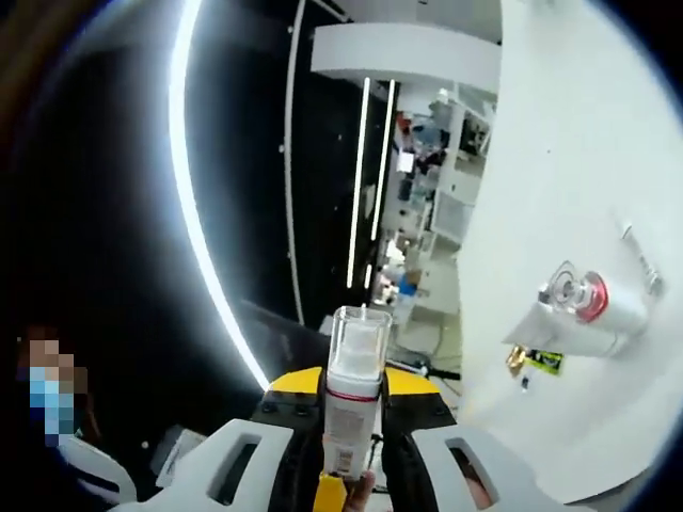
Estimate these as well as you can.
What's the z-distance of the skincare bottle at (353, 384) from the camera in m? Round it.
roughly 0.1 meters
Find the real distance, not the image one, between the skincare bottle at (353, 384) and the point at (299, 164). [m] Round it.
roughly 3.3 meters
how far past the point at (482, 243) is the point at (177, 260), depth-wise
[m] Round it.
roughly 0.8 meters
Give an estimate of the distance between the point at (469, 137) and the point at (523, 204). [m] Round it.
roughly 2.8 meters
